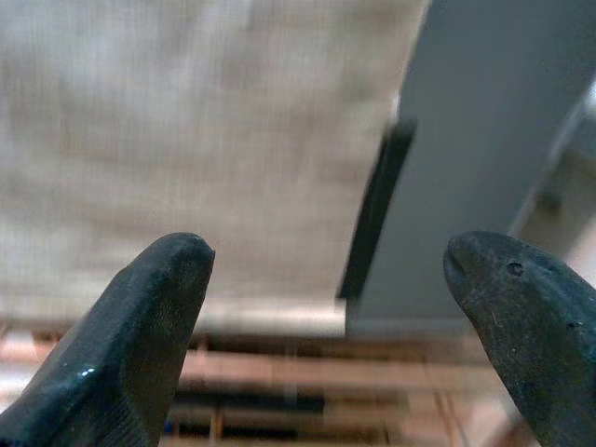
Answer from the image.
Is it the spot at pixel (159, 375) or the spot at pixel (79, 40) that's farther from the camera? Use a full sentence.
Of the spot at pixel (159, 375) and the spot at pixel (79, 40), the one sitting further away is the spot at pixel (79, 40).
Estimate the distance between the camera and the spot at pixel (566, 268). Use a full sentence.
The distance between the lens and the spot at pixel (566, 268) is 74 millimetres.
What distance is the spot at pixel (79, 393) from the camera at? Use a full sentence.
From the lens, the spot at pixel (79, 393) is about 51 millimetres away.
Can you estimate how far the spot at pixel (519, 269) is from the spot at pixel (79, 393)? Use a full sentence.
A straight line from the spot at pixel (79, 393) to the spot at pixel (519, 269) would be 78 millimetres long.
